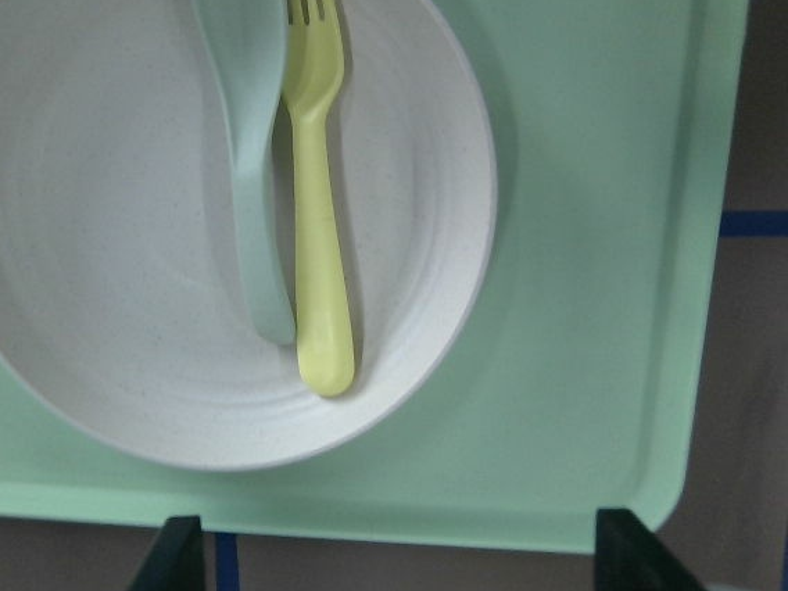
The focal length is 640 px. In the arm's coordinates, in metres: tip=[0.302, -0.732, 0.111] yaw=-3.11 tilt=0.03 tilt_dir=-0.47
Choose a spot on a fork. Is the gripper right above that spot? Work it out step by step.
Fork: pixel (314, 64)
Spot straight below the gripper: (385, 412)
Gap right in the image ≈ -0.024 m
Gap up in the image ≈ 0.135 m
Image right, in the arm's axes = (cos(yaw), sin(yaw)) = (cos(-3.11), sin(-3.11)) = (-1.000, -0.032)
Image up, in the arm's axes = (-sin(yaw), cos(yaw)) = (0.032, -1.000)
Move = gap right × image right + gap up × image up = -0.024 × (-1.000, -0.032) + 0.135 × (0.032, -1.000) = (0.028, -0.134) m
Goal = tip + move = (0.302, -0.732) + (0.028, -0.134) = (0.330, -0.866) m
Distance to move = √(0.028² + (-0.134)²) = 0.137 m
Lined up (within 0.02 m)? 0.137 ≥ 0.02, so no
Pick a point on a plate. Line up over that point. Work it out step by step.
Plate: pixel (83, 187)
Spot straight below the gripper: (385, 412)
Gap right in the image ≈ -0.115 m
Gap up in the image ≈ 0.093 m
Image right, in the arm's axes = (cos(yaw), sin(yaw)) = (cos(-3.11), sin(-3.11)) = (-1.000, -0.032)
Image up, in the arm's axes = (-sin(yaw), cos(yaw)) = (0.032, -1.000)
Move = gap right × image right + gap up × image up = -0.115 × (-1.000, -0.032) + 0.093 × (0.032, -1.000) = (0.118, -0.089) m
Goal = tip + move = (0.302, -0.732) + (0.118, -0.089) = (0.420, -0.821) m
Distance to move = √(0.118² + (-0.089)²) = 0.148 m
Lined up before the move (within 0.02 m)? 0.148 ≥ 0.02, so no
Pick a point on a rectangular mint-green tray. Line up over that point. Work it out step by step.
Rectangular mint-green tray: pixel (555, 414)
Spot straight below the gripper: (385, 412)
Gap right in the image ≈ 0.069 m
Gap up in the image ≈ -0.002 m
Image right, in the arm's axes = (cos(yaw), sin(yaw)) = (cos(-3.11), sin(-3.11)) = (-1.000, -0.032)
Image up, in the arm's axes = (-sin(yaw), cos(yaw)) = (0.032, -1.000)
Move = gap right × image right + gap up × image up = 0.069 × (-1.000, -0.032) + (-0.002) × (0.032, -1.000) = (-0.069, 0.000) m
Goal = tip + move = (0.302, -0.732) + (-0.069, 0.000) = (0.233, -0.732) m
Distance to move = √((-0.069)² + 0.000²) = 0.069 m
Lined up before the move (within 0.02 m)? 0.069 ≥ 0.02, so no
